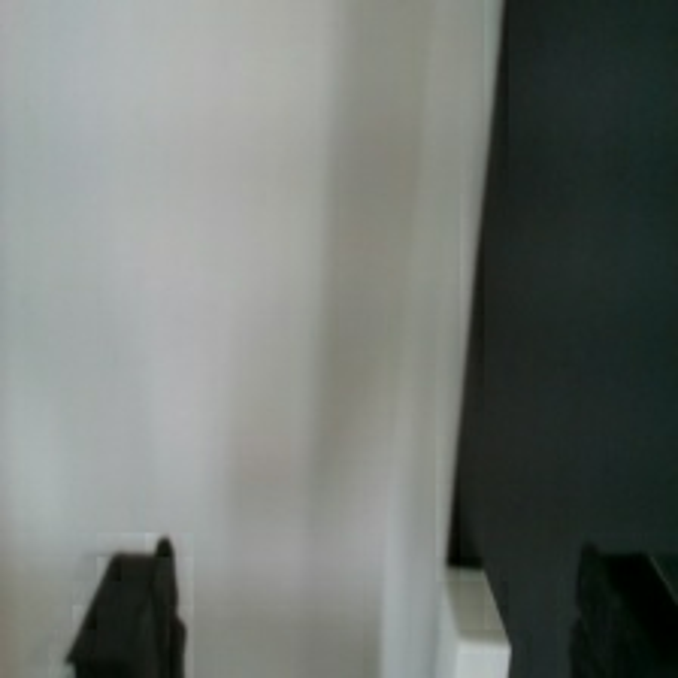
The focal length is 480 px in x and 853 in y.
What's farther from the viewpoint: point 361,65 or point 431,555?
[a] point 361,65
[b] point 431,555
b

